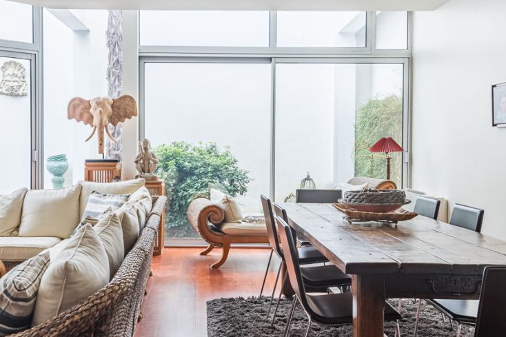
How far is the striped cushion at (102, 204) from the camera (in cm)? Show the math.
Opposite edges: (87, 199), (126, 199)
Physical size ≈ 33.3 cm
Apparent size = 126 − 87 = 39 px
Focal length ≈ 580 px
Distance = focal length × physical size / apparent size = 580 × 33.3 / 39 = 495.2 cm
